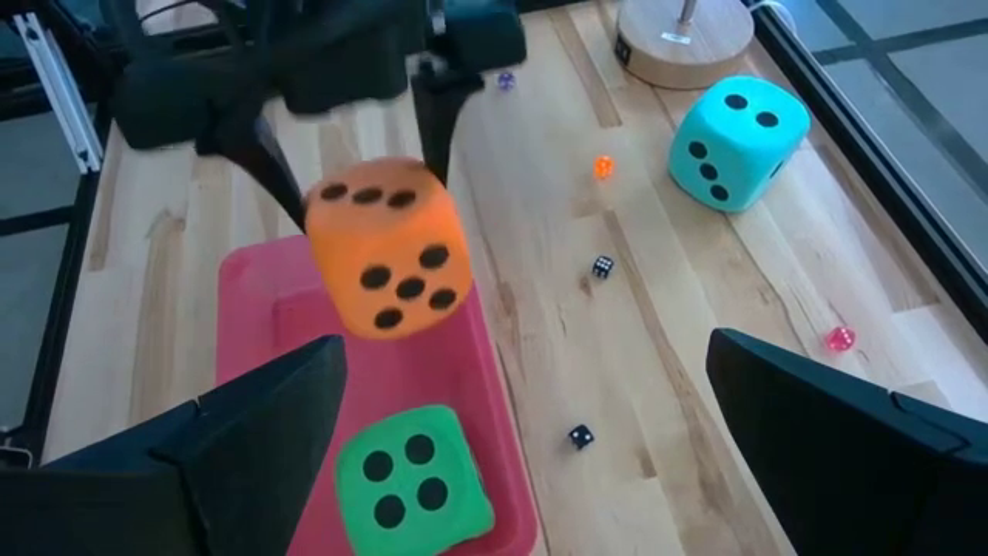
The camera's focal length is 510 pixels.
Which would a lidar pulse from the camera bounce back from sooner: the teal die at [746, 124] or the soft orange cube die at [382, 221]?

the soft orange cube die

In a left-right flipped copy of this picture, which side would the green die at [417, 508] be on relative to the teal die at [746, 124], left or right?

right

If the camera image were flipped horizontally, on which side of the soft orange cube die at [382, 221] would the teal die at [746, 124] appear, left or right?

left

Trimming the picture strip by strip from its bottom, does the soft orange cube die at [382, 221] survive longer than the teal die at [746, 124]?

no

